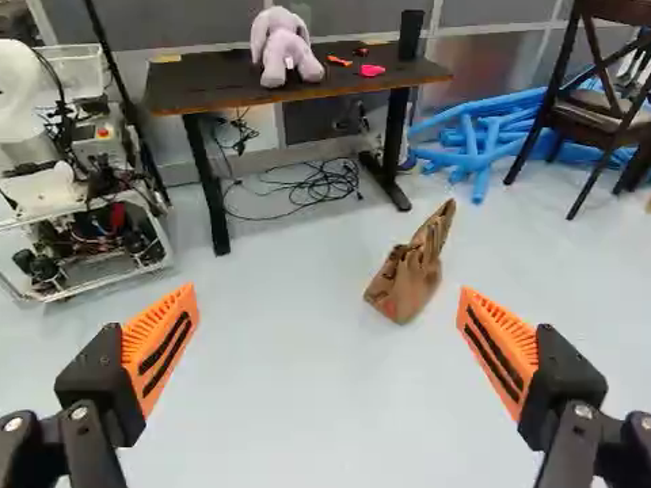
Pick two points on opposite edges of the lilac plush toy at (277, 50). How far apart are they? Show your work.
Actual size ≈ 21.4 cm
Opposite edges: (252, 60), (308, 39)
Apparent size = sqrt((308 - 252)^2 + (60 - 39)^2) = 60 px
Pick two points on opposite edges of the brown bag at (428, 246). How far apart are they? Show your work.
Actual size ≈ 44.9 cm
Opposite edges: (384, 313), (455, 206)
Apparent size = sqrt((455 - 384)^2 + (313 - 206)^2) = 128 px
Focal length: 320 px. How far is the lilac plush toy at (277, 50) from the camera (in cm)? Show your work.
Depth = focal length * actual size / apparent size = 320 * 21.4 / 60 = 114.1 cm
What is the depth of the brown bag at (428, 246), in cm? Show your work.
Depth = focal length * actual size / apparent size = 320 * 44.9 / 128 = 112.2 cm
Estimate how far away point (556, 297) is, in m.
1.21
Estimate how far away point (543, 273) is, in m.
1.30
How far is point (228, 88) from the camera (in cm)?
107.5
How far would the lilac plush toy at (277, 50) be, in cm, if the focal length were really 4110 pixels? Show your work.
Depth = focal length * actual size / apparent size = 4110 * 21.4 / 60 = 1465.9 cm
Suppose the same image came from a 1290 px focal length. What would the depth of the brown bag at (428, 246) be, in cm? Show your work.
Depth = focal length * actual size / apparent size = 1290 * 44.9 / 128 = 452.5 cm
